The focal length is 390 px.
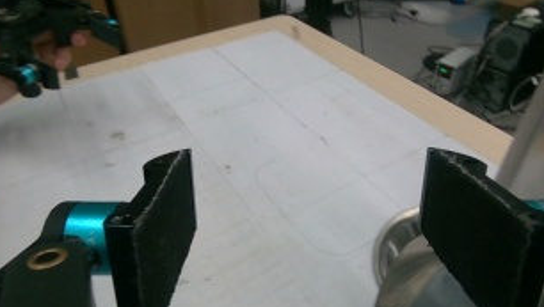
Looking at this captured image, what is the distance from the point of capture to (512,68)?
4.836 ft

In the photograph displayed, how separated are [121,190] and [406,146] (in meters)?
0.317

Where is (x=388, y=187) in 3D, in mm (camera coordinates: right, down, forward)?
(119, 35, 394)

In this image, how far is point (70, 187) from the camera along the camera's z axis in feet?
1.352

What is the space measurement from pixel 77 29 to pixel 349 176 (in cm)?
34.3

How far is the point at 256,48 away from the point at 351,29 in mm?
1829

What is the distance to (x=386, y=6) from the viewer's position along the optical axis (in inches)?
102.56

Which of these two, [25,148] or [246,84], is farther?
[246,84]

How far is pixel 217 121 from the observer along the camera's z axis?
0.499 metres

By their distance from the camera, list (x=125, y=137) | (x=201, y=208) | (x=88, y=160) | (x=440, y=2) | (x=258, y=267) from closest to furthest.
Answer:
1. (x=258, y=267)
2. (x=201, y=208)
3. (x=88, y=160)
4. (x=125, y=137)
5. (x=440, y=2)

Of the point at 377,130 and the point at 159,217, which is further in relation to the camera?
the point at 377,130

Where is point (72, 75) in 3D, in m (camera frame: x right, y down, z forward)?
(-0.333, -0.130, 0.641)

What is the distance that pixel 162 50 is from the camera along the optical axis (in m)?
0.709

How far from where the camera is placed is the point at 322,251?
0.337 metres

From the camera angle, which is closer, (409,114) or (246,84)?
(409,114)

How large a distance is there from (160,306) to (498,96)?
178.5 centimetres

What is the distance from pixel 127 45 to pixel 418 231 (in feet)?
6.020

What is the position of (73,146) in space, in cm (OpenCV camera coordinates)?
(-24.2, -0.9, 46.8)

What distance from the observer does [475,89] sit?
164.9cm

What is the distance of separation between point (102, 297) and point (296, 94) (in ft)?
1.149

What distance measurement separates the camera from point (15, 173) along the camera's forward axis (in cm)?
43.3

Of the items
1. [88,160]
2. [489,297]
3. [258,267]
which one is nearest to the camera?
[489,297]

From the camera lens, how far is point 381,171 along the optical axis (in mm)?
413
